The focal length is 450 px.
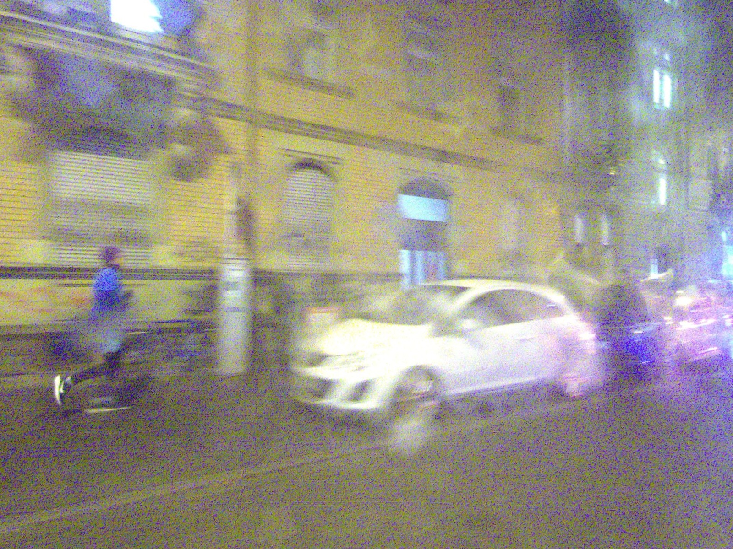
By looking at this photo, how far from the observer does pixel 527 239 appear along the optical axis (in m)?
11.8

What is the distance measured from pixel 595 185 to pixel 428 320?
10.7 m

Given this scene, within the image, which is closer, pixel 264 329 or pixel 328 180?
pixel 264 329

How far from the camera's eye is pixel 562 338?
18.5ft

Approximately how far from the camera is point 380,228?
9199 millimetres

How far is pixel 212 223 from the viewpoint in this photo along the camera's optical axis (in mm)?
7234

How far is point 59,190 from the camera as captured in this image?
6.23 m

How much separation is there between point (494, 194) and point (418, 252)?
101 inches

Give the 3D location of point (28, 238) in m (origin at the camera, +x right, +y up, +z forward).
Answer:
(-4.53, 0.46, 5.86)

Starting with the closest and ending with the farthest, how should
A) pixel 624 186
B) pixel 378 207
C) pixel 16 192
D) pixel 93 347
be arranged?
pixel 93 347 < pixel 16 192 < pixel 378 207 < pixel 624 186

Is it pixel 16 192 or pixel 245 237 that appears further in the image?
pixel 245 237

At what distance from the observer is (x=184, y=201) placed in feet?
22.9

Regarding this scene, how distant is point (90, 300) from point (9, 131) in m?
2.69

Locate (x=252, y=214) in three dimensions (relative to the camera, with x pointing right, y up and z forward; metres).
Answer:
(-1.96, 0.99, 7.66)

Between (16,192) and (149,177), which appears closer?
(16,192)

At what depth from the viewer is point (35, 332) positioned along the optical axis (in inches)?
231

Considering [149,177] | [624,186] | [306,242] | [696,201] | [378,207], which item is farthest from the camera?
[696,201]

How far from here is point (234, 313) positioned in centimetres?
677

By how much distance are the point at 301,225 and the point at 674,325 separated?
6.48 m

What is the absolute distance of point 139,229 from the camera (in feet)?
22.4

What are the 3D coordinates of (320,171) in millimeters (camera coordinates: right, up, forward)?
(-912, 1909, 8689)

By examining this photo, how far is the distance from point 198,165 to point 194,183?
11.3 inches

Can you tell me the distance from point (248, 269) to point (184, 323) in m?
1.30
